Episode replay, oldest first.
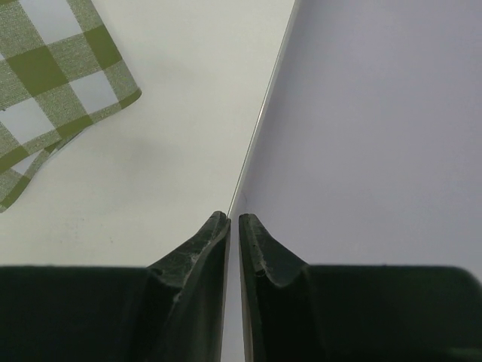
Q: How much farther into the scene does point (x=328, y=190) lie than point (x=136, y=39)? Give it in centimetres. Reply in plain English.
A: 11.0 cm.
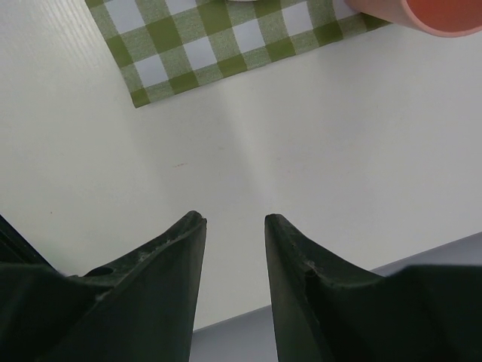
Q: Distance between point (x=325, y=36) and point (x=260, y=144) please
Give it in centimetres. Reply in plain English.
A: The distance is about 12.6 cm.
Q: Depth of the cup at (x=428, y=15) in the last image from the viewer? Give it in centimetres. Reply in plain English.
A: About 21.3 cm.
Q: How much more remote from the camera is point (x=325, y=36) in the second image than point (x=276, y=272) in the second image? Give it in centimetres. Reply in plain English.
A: Roughly 17.7 cm farther from the camera.
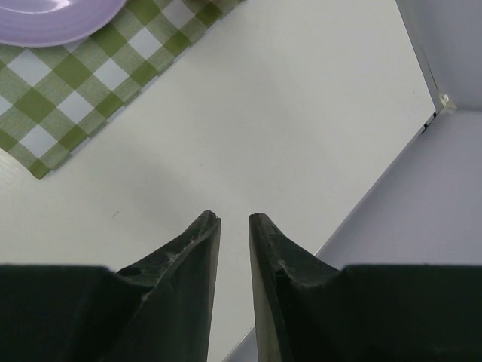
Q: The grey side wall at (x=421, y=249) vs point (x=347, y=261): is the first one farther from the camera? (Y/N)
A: N
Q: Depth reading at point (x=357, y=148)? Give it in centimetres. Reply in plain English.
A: 48.0 cm.
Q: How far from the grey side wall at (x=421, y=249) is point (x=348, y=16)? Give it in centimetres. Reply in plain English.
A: Roughly 35.8 cm.
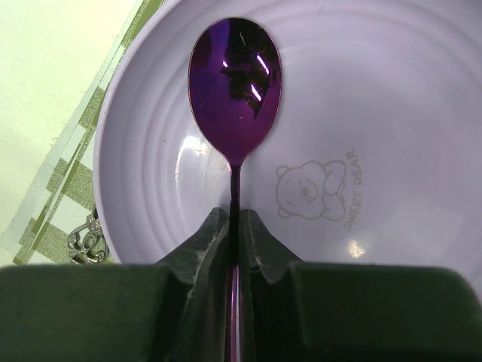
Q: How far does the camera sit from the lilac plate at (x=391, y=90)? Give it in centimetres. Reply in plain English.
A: Close to 12.2 cm.
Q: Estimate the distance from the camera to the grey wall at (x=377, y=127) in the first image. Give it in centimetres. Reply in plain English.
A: Close to 30.8 cm.
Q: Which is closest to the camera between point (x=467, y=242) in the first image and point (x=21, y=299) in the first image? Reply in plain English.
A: Point (x=21, y=299) in the first image, it seems.
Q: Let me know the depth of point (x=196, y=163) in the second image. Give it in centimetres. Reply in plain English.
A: About 33.7 cm.
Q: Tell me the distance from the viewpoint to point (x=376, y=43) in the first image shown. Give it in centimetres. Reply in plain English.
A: I'd say 31.1 cm.
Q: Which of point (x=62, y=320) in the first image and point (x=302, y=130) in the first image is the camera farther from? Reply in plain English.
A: Point (x=302, y=130) in the first image is farther.
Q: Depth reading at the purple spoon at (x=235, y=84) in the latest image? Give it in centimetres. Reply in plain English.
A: I'd estimate 12.0 cm.
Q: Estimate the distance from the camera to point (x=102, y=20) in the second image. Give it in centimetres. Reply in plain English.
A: Roughly 24.9 cm.
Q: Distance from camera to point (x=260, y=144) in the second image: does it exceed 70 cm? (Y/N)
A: N
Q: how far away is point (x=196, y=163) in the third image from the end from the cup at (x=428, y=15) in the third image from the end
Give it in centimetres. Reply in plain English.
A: Around 24.6 cm, point to point.
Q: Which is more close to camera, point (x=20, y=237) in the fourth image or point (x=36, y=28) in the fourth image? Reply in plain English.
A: The closer one is point (x=36, y=28) in the fourth image.
